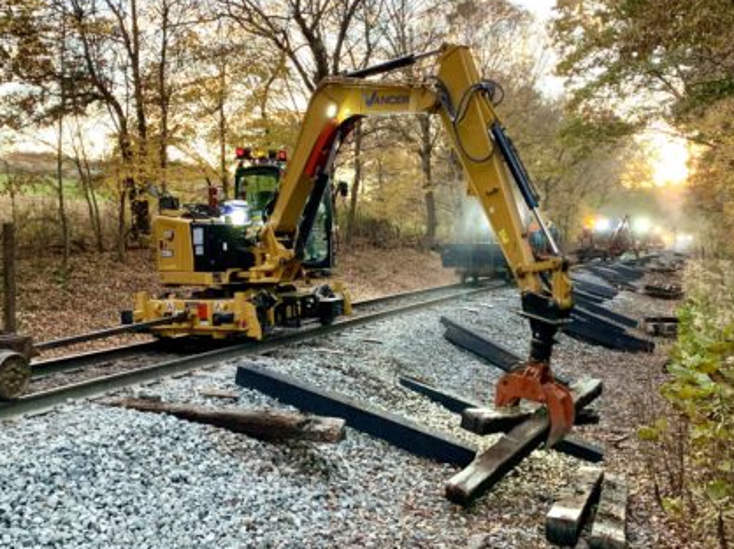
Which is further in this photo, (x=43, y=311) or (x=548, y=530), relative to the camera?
(x=43, y=311)

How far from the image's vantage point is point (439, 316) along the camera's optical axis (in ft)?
45.4

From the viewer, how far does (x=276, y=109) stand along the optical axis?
23785mm

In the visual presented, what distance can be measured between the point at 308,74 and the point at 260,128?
2759 mm

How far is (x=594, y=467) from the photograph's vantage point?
650cm

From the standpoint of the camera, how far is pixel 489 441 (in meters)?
7.30

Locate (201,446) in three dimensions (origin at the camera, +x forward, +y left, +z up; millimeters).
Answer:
(5608, 1339, -1384)

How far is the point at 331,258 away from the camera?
42.0ft

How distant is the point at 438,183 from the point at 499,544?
101 feet

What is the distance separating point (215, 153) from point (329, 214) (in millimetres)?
10650

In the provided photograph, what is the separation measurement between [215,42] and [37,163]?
670cm

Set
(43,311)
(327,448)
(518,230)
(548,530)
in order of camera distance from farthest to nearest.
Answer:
(43,311) > (518,230) > (327,448) > (548,530)

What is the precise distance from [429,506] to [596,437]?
11.1 ft

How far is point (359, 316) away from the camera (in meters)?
13.7

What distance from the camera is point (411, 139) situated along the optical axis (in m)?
31.6

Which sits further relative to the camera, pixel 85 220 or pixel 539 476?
pixel 85 220

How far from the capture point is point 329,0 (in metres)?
23.3

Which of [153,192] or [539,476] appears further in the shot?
[153,192]

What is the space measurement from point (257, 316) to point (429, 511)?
5.90 meters

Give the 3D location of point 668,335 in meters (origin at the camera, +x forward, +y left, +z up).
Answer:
(16.56, -7.07, -1.44)

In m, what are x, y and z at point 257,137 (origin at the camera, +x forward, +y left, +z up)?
(22.89, 3.64, 4.55)

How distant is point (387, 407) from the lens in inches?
312

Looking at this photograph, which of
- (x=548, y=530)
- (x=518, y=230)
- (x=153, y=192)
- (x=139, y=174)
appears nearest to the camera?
(x=548, y=530)
